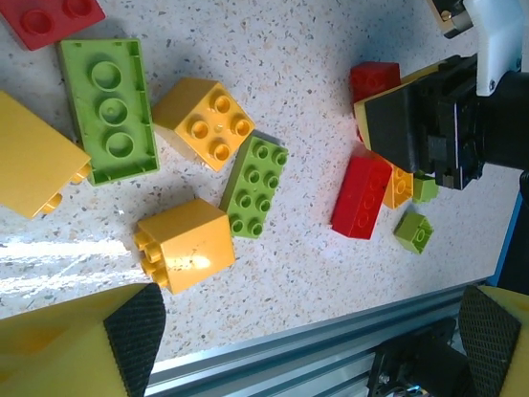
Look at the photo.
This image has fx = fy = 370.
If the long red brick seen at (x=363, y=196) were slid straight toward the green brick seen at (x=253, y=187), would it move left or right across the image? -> Left
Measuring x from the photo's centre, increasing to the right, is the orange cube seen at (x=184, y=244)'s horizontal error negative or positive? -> Negative
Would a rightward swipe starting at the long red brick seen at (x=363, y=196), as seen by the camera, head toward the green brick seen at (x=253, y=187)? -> No
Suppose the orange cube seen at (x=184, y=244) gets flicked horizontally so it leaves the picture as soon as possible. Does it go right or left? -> Left
